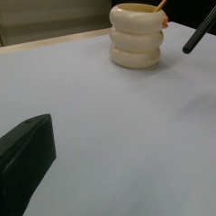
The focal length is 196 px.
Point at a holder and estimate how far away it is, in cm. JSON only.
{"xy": [137, 37], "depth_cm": 33.4}
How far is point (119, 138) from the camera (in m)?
0.229
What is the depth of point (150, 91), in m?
0.313
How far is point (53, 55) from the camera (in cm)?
39.5
